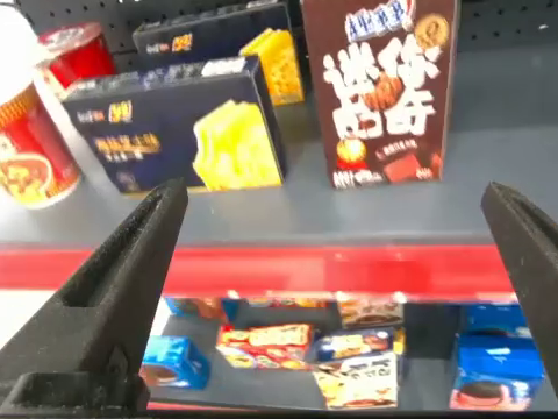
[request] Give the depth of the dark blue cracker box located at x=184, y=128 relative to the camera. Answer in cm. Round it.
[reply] Approximately 31cm
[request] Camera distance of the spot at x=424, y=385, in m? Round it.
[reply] Approximately 0.56m
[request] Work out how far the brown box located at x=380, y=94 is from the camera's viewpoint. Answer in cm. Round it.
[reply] Approximately 26cm
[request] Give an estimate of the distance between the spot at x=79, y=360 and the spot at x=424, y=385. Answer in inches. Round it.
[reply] Approximately 24in
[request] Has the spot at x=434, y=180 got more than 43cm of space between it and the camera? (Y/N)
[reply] N
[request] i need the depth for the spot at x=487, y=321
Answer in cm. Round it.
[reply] Approximately 50cm
